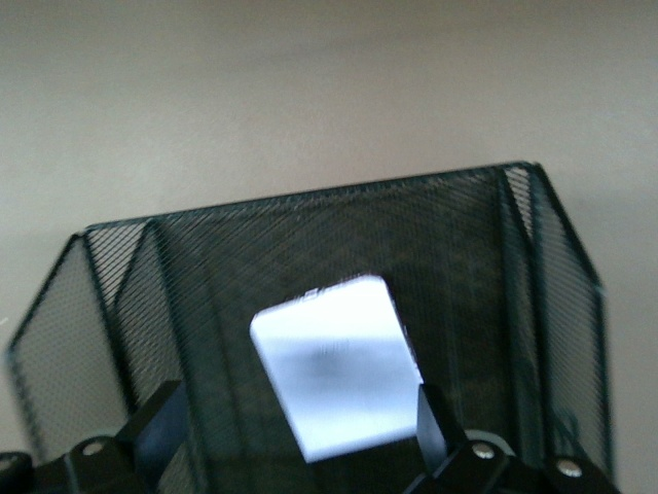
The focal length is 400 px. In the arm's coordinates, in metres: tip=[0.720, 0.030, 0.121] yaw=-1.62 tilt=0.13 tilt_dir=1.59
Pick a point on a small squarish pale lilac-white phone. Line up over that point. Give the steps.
Small squarish pale lilac-white phone: pixel (334, 372)
Going straight down, the gripper lands at: (323, 345)
Offset right in the picture ≈ 0.006 m
Offset up in the picture ≈ -0.016 m
Picture right, in the arm's axes = (cos(yaw), sin(yaw)) = (cos(-1.62), sin(-1.62)) = (-0.049, -0.999)
Picture up, in the arm's axes = (-sin(yaw), cos(yaw)) = (0.999, -0.049)
Move = offset right × picture right + offset up × picture up = 0.006 × (-0.049, -0.999) + (-0.016) × (0.999, -0.049) = (-0.016, -0.005) m
Goal = tip + move = (0.720, 0.030) + (-0.016, -0.005) = (0.704, 0.025) m
Distance to move = √((-0.016)² + (-0.005)²) = 0.017 m
Already lined up (within 0.02 m)? 0.017 < 0.02, so yes
